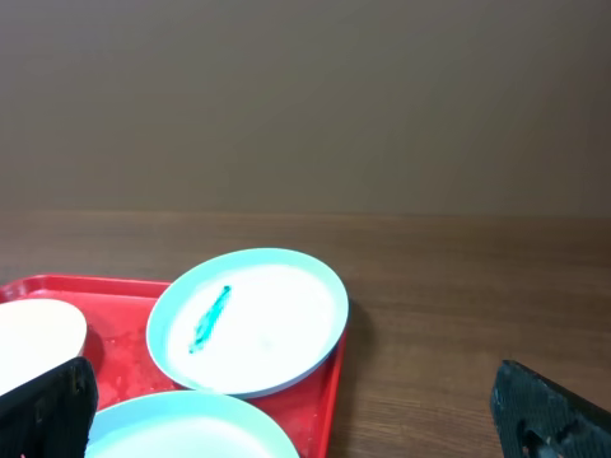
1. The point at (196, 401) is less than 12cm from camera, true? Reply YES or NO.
NO
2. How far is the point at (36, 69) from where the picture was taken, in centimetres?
Its depth is about 62.2cm.
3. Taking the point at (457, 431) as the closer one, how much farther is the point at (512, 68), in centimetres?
My estimate is 22.2cm.
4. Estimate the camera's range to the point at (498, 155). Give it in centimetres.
It's roughly 55.7cm from the lens.
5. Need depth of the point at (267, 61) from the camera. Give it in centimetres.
Looks like 55.6cm.
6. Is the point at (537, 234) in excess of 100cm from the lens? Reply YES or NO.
NO
